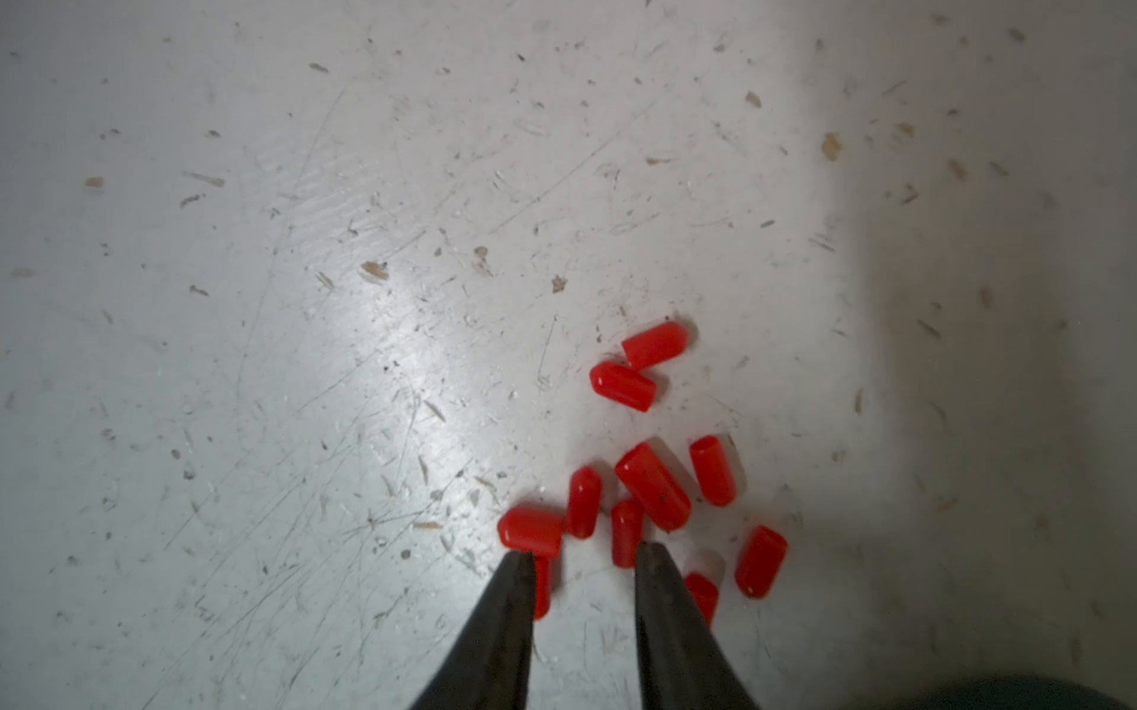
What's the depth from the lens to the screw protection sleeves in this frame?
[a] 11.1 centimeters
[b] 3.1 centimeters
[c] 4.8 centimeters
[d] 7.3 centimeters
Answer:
a
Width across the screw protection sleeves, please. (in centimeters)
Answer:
1.2 centimeters
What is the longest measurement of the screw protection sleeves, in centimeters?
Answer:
2.5 centimeters
